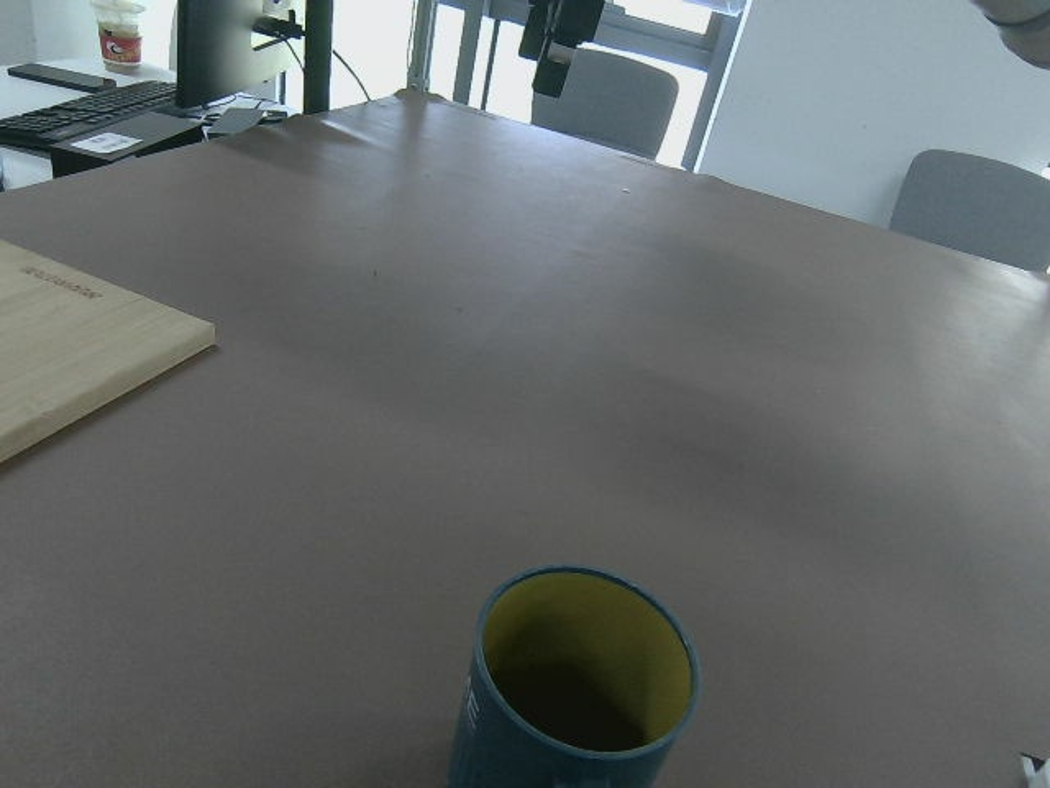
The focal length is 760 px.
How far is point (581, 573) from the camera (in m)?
0.300
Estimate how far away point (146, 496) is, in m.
0.425
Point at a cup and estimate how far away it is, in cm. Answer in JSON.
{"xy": [581, 693], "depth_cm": 32.6}
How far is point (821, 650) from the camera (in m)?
0.428
